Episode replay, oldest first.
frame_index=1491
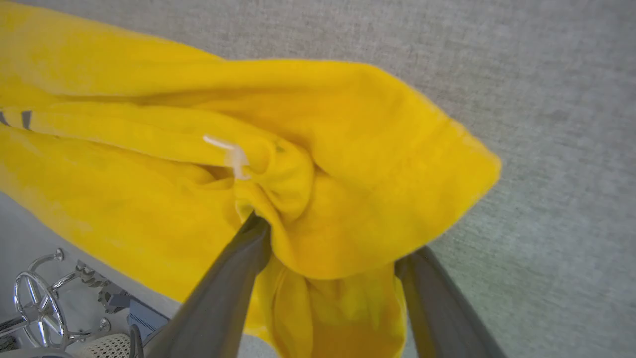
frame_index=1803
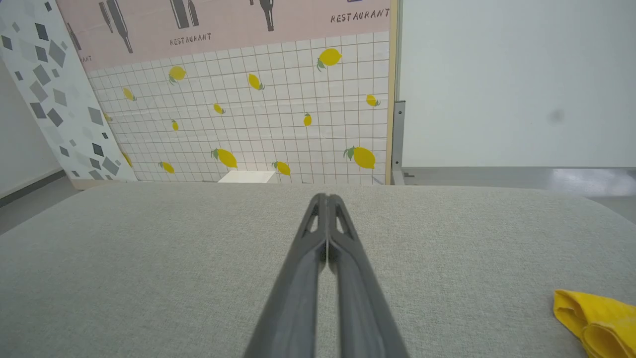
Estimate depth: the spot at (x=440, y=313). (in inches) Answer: About 8.5 in
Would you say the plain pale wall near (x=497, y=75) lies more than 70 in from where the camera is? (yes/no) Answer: No
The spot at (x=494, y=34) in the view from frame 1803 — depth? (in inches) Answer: About 32.0 in
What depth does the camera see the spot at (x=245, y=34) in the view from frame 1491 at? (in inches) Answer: About 3.8 in
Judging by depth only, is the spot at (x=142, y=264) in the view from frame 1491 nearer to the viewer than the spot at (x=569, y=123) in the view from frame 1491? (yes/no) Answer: No
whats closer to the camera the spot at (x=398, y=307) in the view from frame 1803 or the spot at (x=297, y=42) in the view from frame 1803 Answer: The spot at (x=398, y=307) in the view from frame 1803
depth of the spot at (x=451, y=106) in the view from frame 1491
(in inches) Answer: About 3.1 in
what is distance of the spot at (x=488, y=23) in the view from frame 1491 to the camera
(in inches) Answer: About 2.9 in
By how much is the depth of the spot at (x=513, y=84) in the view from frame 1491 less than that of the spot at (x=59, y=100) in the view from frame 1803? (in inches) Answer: 41.6 in
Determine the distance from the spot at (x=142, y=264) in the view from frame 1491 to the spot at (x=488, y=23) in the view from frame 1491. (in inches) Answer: About 7.1 in
